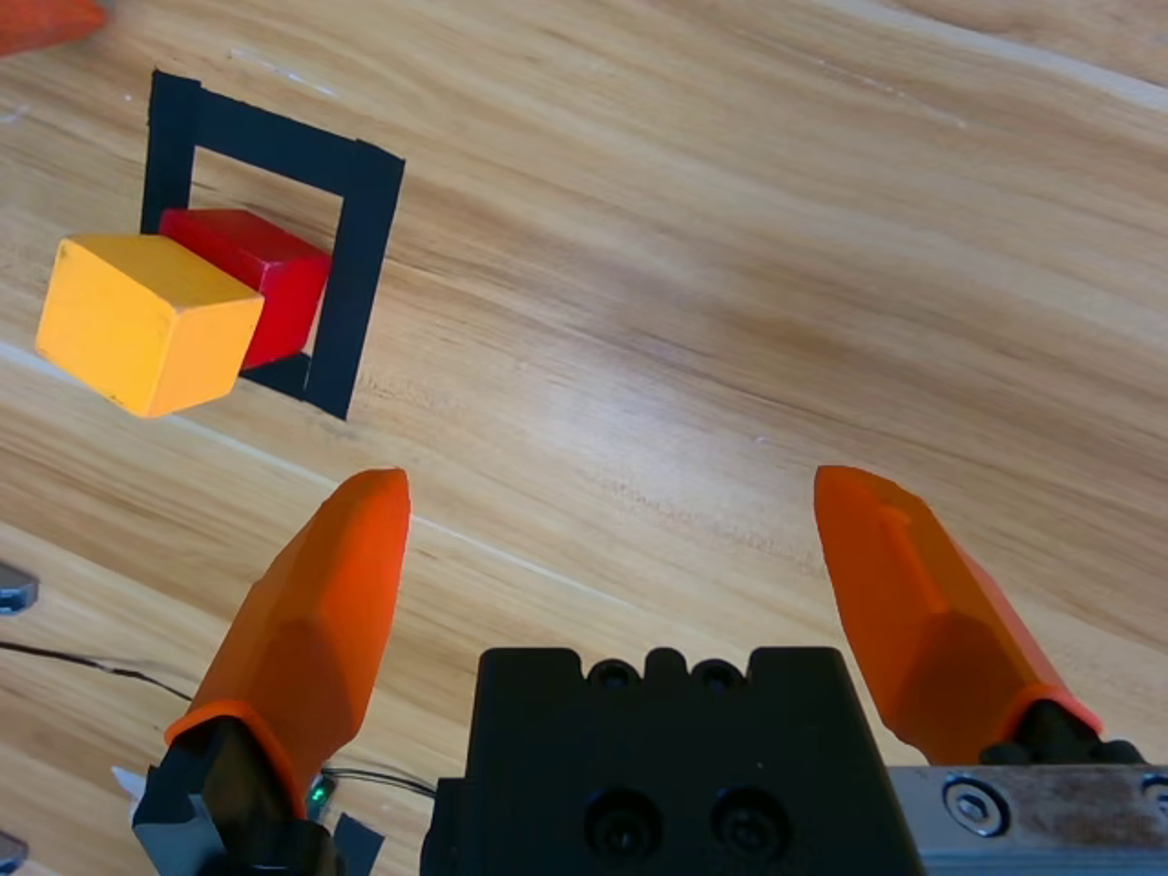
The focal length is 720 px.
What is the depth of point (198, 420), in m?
0.302
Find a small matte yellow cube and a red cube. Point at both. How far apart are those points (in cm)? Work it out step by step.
Small matte yellow cube: pixel (143, 320), depth ≈ 19.9 cm
Red cube: pixel (281, 265), depth ≈ 23.8 cm
Gap across the image ≈ 3.4 cm
Depth gap = 23.8 − 19.9 = 3.9 cm
Straight-line distance = √(gap across the image² + depth gap²) = √(3.4² + 3.9²) = 5.2 cm
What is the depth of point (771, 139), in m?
0.224
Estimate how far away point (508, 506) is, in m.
0.283
